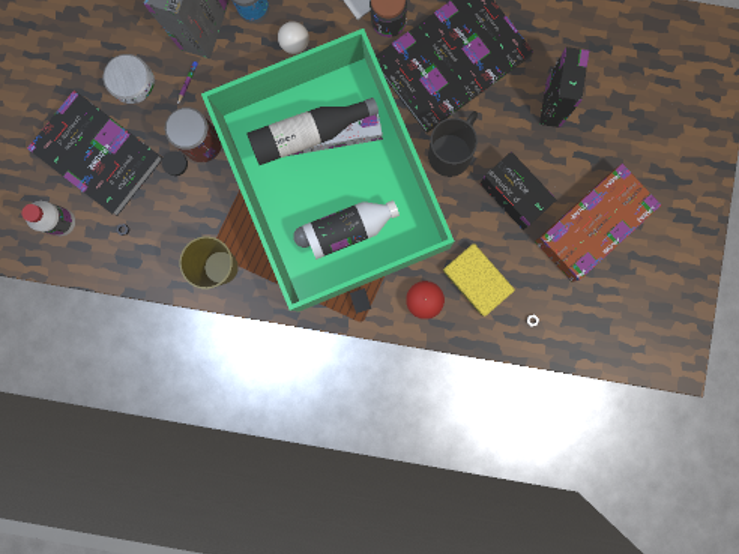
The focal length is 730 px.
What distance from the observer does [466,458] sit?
2.083 m

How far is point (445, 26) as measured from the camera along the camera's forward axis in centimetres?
135.3

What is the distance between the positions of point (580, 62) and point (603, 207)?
0.255 m

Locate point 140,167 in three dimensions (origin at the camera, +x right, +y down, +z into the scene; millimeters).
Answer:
(-417, -200, 1359)

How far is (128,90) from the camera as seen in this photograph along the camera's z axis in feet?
4.456

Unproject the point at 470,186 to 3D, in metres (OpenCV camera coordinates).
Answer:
(0.189, -0.168, 1.355)

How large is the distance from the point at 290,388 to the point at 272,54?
3.408 ft

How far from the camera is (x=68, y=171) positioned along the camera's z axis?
136.4cm

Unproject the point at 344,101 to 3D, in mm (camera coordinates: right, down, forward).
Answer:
(-46, -329, 1373)

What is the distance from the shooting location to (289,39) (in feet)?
4.374

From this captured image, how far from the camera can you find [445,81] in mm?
1347

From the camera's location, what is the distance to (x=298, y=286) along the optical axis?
135.3 cm

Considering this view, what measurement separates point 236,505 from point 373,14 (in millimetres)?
932

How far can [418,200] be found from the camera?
1.354 metres

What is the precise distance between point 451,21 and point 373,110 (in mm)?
237

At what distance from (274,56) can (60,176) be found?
1.492ft

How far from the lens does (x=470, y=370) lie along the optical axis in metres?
2.098

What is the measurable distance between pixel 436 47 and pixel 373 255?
1.326ft
